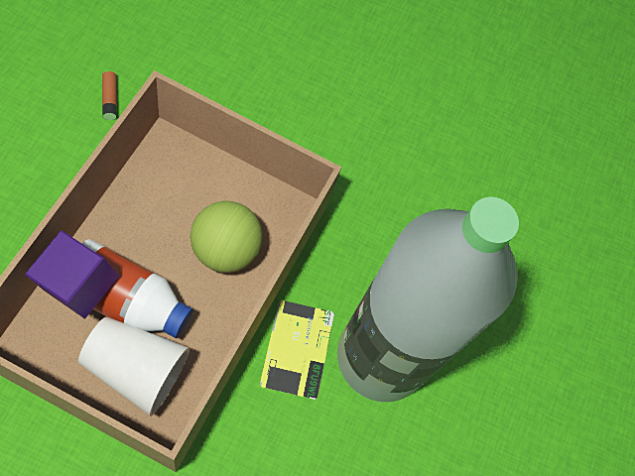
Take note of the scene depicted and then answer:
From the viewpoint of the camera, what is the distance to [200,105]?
767 mm

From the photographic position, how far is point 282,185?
0.815 meters

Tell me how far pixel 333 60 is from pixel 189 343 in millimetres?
354

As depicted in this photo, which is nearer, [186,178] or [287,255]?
[287,255]

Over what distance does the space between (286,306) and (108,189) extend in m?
0.208

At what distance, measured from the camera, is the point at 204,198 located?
2.617 ft

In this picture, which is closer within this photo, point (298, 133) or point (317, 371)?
point (317, 371)

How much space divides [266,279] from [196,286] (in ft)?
0.217

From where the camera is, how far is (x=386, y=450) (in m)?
0.728

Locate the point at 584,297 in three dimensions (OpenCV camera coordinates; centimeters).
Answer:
(27.0, 6.0, 81.7)

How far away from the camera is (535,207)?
33.46 inches

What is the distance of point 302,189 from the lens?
813mm

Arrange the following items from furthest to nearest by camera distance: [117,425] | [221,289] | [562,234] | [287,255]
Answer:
[562,234] > [221,289] > [287,255] > [117,425]

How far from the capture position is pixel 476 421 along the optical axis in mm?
750

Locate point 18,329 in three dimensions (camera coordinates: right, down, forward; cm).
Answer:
(-26.7, 8.2, 72.2)

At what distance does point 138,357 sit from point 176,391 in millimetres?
71

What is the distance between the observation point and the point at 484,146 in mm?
871
